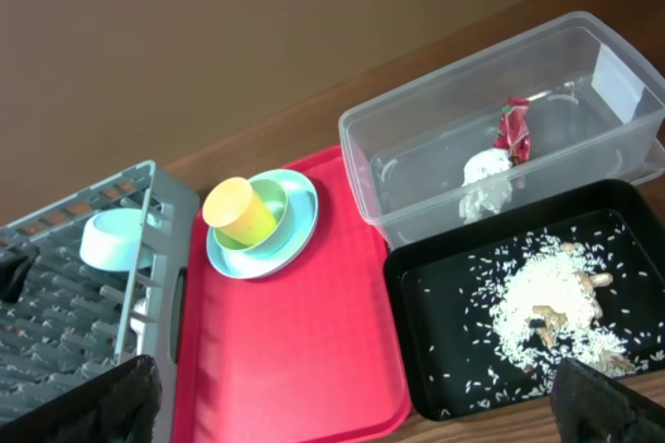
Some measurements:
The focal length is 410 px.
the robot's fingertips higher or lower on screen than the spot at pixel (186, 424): higher
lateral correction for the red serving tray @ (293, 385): left
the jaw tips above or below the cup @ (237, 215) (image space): below
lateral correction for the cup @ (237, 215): left
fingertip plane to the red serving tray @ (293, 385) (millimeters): 277
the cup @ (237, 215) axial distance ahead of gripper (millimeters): 401
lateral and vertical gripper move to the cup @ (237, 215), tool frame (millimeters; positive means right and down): [-151, 130]
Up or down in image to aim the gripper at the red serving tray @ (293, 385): down
